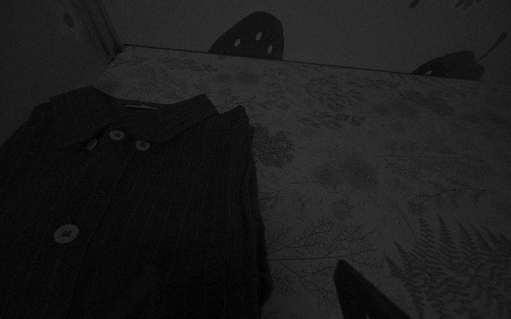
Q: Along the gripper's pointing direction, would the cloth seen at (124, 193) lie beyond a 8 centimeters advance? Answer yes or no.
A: No
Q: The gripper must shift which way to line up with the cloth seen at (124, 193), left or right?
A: left
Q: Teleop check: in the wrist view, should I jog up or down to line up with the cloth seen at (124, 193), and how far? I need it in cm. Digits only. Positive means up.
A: 1.0
